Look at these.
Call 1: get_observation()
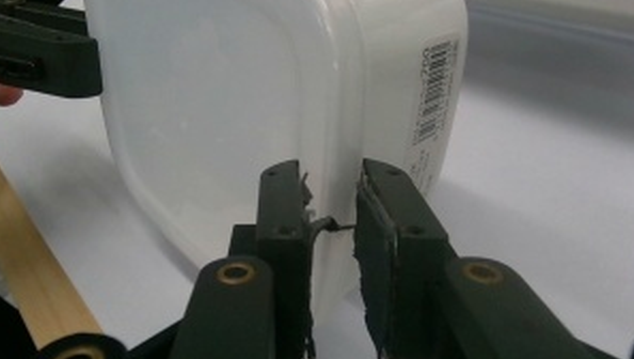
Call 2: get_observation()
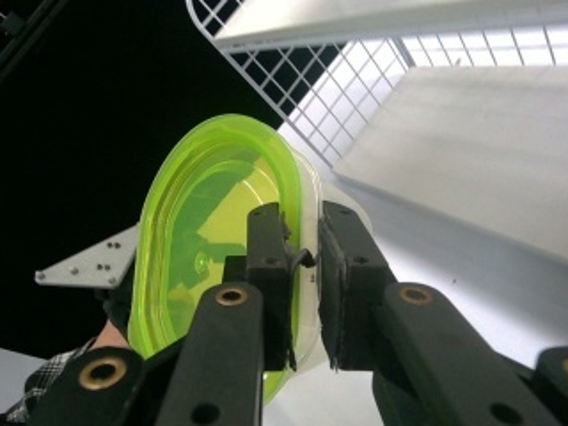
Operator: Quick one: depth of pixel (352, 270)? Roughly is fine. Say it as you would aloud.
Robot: eighty millimetres
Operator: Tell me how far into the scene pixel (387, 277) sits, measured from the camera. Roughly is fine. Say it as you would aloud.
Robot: eighty-two millimetres
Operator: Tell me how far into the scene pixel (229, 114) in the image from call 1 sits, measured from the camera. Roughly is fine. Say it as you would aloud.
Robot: one hundred forty-four millimetres
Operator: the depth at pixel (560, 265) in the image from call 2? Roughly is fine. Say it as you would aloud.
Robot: two hundred fifty-four millimetres
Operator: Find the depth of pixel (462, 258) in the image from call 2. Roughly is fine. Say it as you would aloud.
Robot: two hundred ninety-eight millimetres
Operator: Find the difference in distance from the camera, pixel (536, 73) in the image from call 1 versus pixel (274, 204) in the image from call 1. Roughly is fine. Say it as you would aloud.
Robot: one hundred twenty-one millimetres
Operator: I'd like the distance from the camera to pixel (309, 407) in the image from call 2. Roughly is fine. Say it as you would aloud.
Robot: three hundred fifteen millimetres
